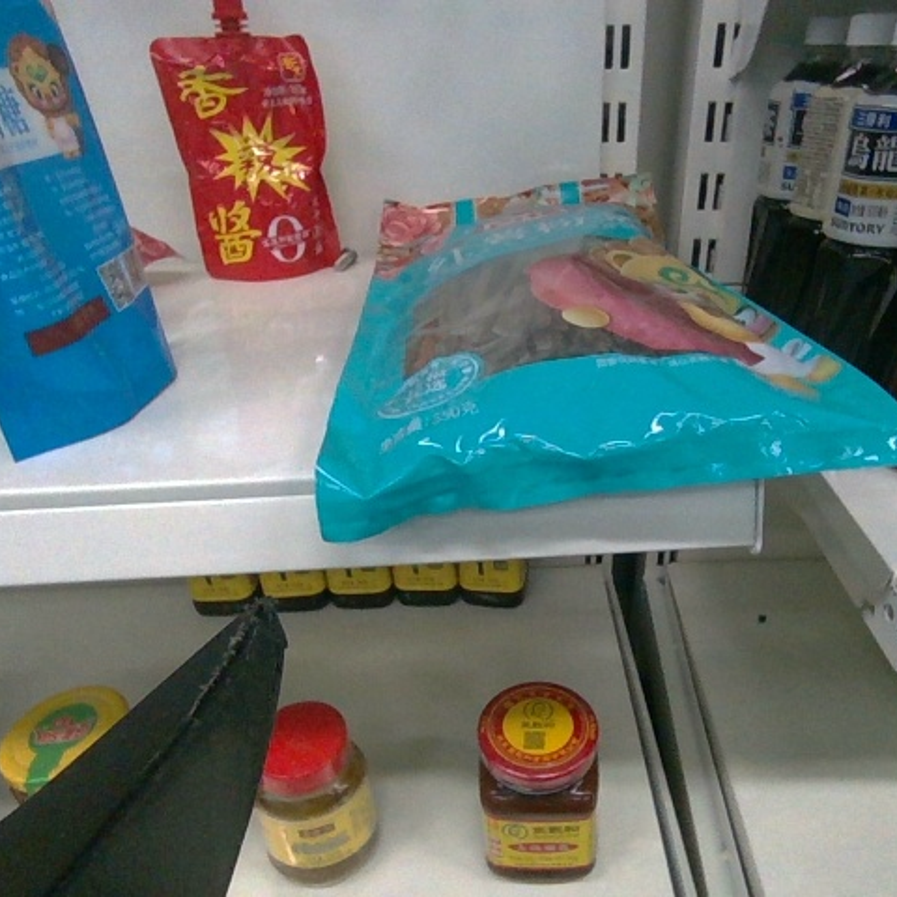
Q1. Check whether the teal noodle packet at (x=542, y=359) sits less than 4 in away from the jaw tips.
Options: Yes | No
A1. No

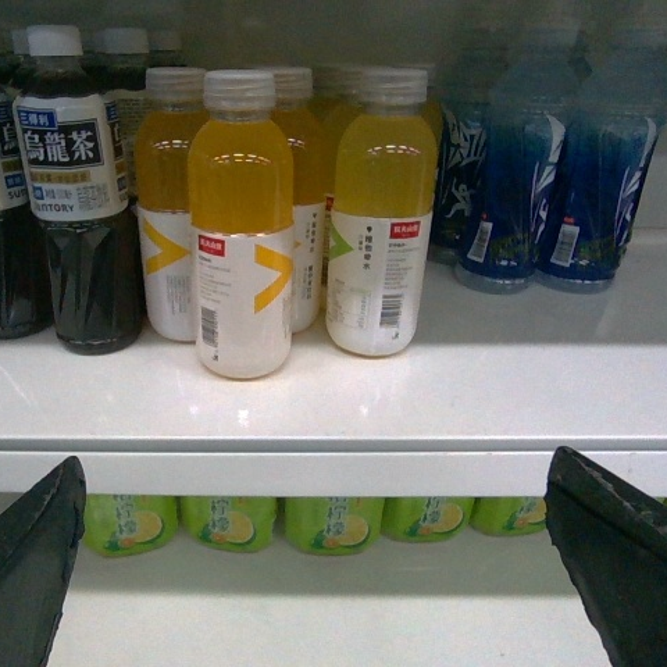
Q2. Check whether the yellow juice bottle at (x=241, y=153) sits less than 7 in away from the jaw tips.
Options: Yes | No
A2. No

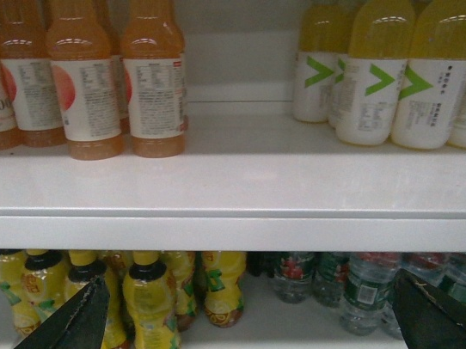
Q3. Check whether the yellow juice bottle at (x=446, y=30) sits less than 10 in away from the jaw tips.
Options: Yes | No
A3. No

